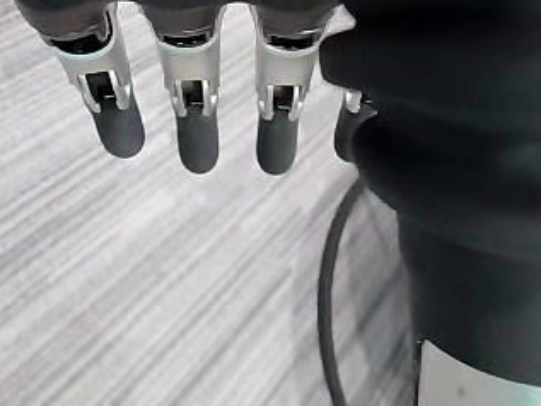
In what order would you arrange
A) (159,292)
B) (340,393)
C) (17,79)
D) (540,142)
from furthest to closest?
(340,393) → (159,292) → (17,79) → (540,142)

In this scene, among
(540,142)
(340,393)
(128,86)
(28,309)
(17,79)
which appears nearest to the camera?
(540,142)

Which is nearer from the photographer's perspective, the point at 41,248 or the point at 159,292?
the point at 41,248

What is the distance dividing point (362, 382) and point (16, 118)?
73.0cm

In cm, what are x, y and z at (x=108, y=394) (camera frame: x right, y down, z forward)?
(-20.4, 24.0, 61.2)

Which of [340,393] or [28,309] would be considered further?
[340,393]

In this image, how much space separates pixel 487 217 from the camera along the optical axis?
0.198ft

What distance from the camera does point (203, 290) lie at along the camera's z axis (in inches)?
29.44

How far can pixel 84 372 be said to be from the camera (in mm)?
598

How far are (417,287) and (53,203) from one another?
2.010ft

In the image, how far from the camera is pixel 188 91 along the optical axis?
165mm

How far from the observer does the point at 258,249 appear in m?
0.839

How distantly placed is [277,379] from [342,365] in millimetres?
166

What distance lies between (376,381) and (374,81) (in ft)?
3.310

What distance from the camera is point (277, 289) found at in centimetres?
85.0

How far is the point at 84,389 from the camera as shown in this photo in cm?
59.3

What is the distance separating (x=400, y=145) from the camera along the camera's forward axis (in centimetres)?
7.0

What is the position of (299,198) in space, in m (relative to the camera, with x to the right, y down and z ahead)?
(0.051, -0.005, 0.930)

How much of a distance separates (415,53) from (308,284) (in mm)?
860

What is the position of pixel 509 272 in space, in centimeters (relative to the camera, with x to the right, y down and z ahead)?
(2.9, 0.9, 6.4)

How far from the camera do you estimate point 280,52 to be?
0.495ft
